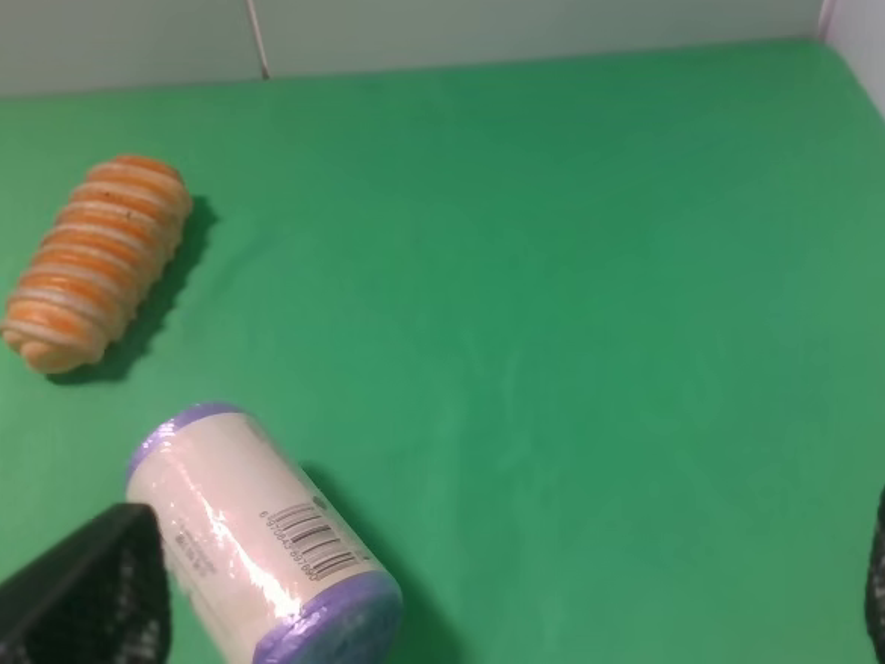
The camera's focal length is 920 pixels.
Operator: With 38 centimetres more along my pointing direction, would I still be short of the can seen at (257, 549)? Reply YES or NO.
Robot: NO
Operator: How big is the sideways gap from the hand to the can seen at (257, 549), and which way?
Robot: Estimate: 7.7 centimetres left.
